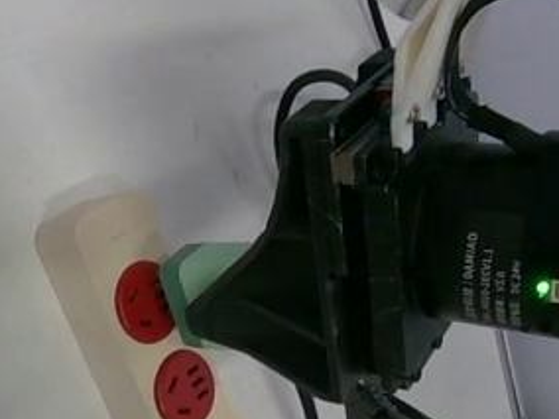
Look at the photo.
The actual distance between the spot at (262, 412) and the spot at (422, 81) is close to 25.6 cm.
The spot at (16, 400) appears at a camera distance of 30.7 cm.
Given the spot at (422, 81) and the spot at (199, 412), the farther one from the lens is the spot at (199, 412).
